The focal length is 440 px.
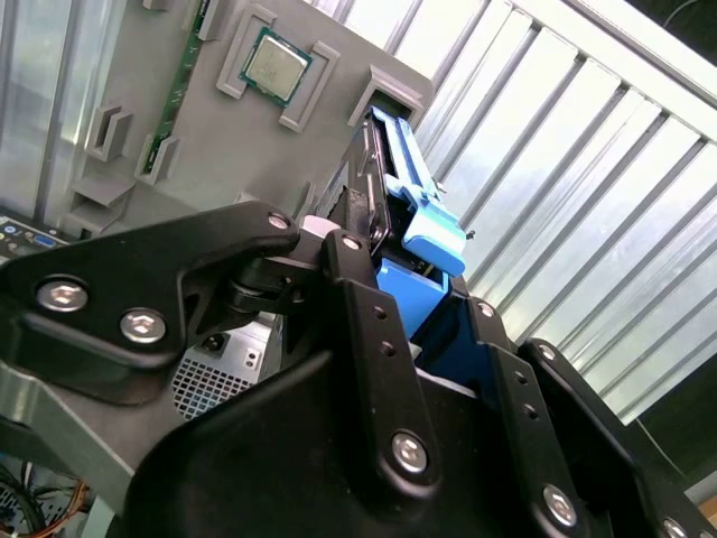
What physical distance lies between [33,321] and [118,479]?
25 millimetres

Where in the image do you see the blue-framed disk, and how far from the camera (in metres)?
(417, 224), 0.134 metres

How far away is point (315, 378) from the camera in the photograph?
0.077 m

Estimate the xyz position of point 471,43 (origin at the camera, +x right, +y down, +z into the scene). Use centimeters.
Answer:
(7.9, -15.4, 30.4)

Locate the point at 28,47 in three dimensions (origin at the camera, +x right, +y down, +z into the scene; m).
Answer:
(-0.231, -0.154, 0.309)

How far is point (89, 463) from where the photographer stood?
63 millimetres

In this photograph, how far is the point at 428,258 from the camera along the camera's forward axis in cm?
13.4

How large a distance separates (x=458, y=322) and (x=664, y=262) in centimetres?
35.6

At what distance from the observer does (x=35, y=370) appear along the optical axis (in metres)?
0.063

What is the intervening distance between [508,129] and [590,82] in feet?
0.210

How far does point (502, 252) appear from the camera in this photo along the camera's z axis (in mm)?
381

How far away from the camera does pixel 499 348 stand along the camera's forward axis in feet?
0.339

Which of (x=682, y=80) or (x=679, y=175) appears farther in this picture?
(x=679, y=175)

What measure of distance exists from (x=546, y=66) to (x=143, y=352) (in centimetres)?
33.4

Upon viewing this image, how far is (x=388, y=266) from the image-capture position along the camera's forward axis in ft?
0.416

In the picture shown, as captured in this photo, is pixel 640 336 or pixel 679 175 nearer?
pixel 679 175

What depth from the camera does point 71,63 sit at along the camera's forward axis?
0.313 m

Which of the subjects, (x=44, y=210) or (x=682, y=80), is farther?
(x=44, y=210)
